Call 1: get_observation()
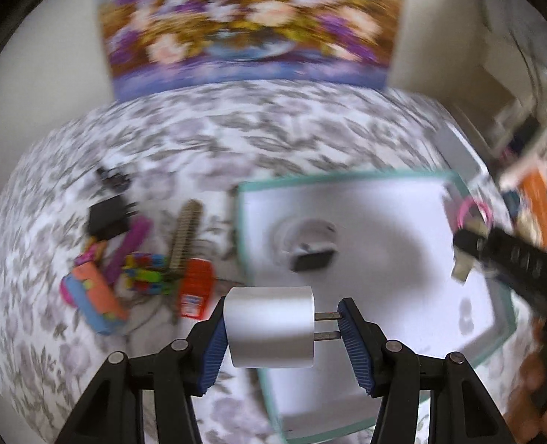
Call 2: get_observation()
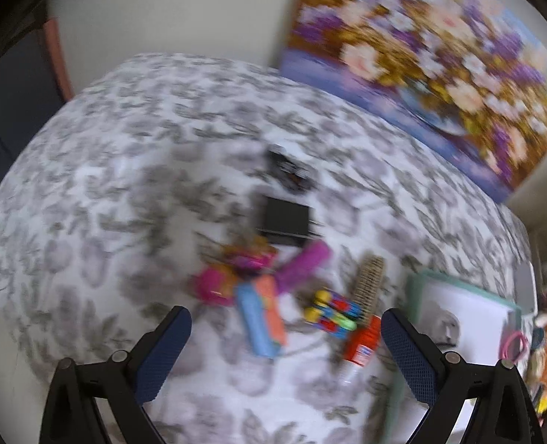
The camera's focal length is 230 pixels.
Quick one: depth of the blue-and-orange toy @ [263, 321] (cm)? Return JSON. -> {"value_cm": 15.9}
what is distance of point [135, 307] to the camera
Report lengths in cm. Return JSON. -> {"value_cm": 18.7}
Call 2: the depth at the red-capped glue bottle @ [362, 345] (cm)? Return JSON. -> {"value_cm": 17.8}
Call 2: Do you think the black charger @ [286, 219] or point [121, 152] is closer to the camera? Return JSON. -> {"value": "black charger @ [286, 219]"}
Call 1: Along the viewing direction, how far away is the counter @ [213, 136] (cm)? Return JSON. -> {"value_cm": 29.4}
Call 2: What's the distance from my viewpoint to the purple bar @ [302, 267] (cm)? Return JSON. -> {"value_cm": 21.9}
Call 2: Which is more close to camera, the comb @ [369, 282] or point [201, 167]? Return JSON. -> {"value": "comb @ [369, 282]"}
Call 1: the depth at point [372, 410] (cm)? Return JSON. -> {"value_cm": 13.3}
